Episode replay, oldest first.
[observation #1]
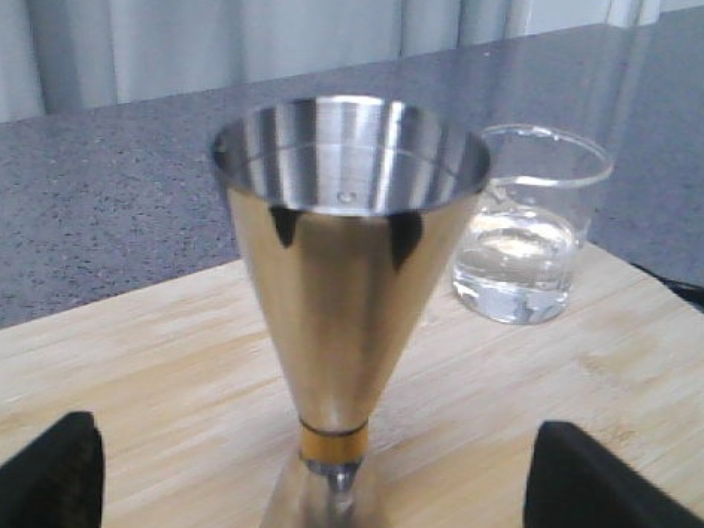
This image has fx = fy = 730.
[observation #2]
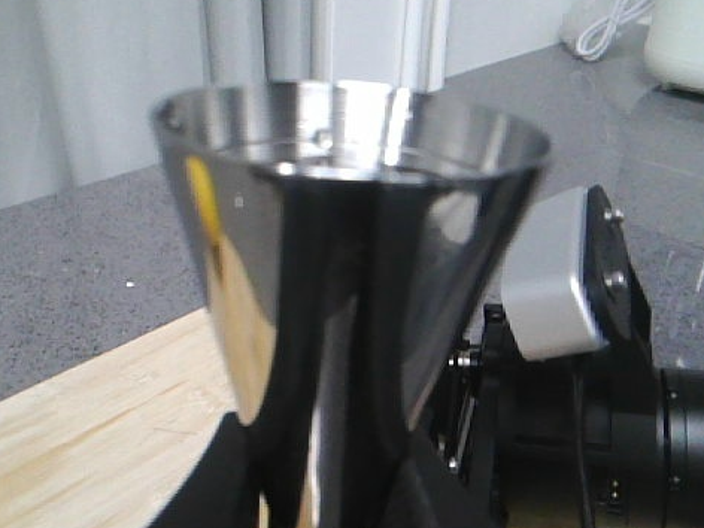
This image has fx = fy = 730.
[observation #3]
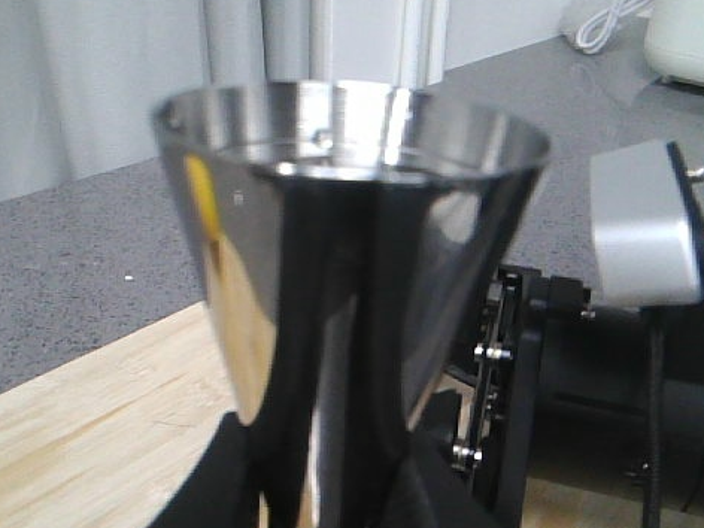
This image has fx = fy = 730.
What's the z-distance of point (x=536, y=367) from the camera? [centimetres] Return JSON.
{"result_cm": 23.6}
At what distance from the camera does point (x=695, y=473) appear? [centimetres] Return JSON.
{"result_cm": 23.1}
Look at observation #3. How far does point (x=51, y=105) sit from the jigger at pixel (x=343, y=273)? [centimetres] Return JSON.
{"result_cm": 57.5}
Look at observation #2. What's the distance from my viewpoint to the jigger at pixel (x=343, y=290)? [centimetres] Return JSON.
{"result_cm": 7.4}
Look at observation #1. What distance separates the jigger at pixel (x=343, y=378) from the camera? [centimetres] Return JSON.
{"result_cm": 13.2}
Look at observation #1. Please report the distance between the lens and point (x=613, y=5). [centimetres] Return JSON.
{"result_cm": 74.7}
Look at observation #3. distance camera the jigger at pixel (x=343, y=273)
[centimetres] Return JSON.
{"result_cm": 7.3}
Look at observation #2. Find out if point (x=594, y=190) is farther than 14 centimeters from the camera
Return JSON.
{"result": true}
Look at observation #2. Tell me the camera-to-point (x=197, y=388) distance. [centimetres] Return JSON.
{"result_cm": 35.6}
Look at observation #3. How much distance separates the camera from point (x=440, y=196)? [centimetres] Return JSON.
{"result_cm": 6.9}
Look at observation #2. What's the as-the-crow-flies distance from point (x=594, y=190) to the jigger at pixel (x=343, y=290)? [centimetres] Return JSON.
{"result_cm": 18.0}
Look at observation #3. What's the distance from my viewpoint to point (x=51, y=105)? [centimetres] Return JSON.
{"result_cm": 58.0}
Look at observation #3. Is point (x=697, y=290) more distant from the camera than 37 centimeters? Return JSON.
{"result": false}
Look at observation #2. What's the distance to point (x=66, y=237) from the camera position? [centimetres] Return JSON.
{"result_cm": 52.3}
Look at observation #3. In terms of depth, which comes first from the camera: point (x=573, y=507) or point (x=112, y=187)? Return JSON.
{"result": "point (x=573, y=507)"}
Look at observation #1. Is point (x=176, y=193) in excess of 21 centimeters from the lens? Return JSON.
{"result": true}
